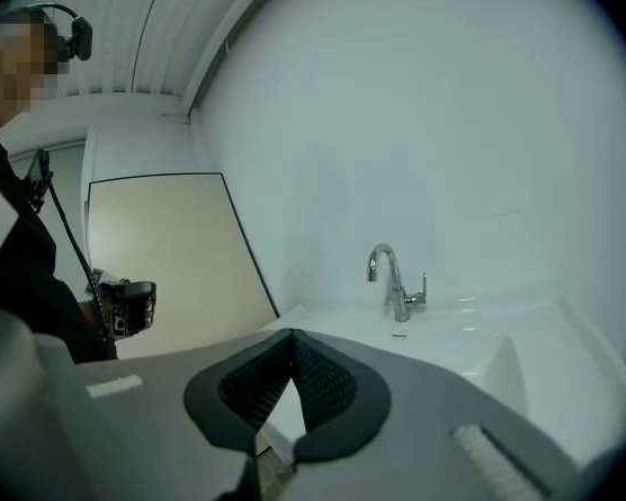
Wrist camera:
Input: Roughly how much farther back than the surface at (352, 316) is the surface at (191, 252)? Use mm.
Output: 170 millimetres
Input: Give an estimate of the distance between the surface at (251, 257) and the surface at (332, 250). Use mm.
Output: 607 millimetres
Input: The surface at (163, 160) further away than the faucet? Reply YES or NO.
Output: YES
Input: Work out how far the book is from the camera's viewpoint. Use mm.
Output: Can't see any book
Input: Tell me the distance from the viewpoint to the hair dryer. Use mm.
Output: Not found
